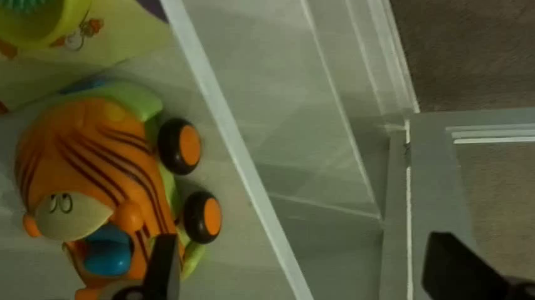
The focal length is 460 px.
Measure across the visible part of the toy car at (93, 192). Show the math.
Actual size ≈ 9.3 cm
Edges: (23, 216), (200, 157)
Size in pixels = sqrt((200 - 23)^2 + (216 - 157)^2) = 187 px
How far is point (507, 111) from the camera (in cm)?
68.3
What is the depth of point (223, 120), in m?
0.24
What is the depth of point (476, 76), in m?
0.78
